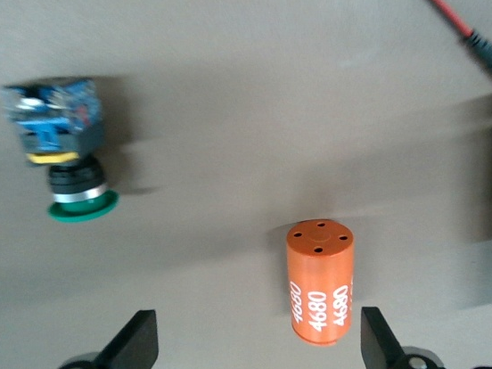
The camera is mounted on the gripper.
What's the biggest dimension of the orange cylinder?
Answer: 9.0 centimetres.
the orange cylinder, width
Answer: 4.3 centimetres.
